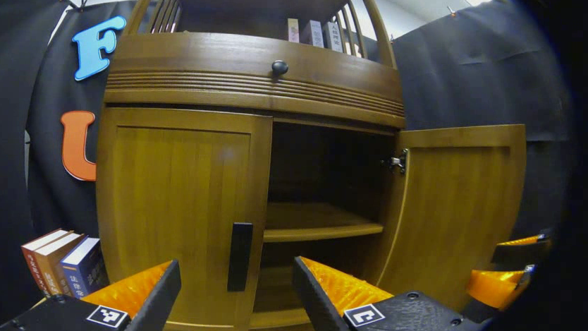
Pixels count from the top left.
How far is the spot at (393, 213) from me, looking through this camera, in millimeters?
About 406 mm.
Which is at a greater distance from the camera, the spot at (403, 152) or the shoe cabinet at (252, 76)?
The spot at (403, 152).
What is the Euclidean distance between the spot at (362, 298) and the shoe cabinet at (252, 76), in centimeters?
About 33.2 cm.
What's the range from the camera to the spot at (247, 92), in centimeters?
About 30.9 cm.
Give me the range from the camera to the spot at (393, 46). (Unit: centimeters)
About 107.5 cm.
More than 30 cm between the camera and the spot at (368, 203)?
Yes.
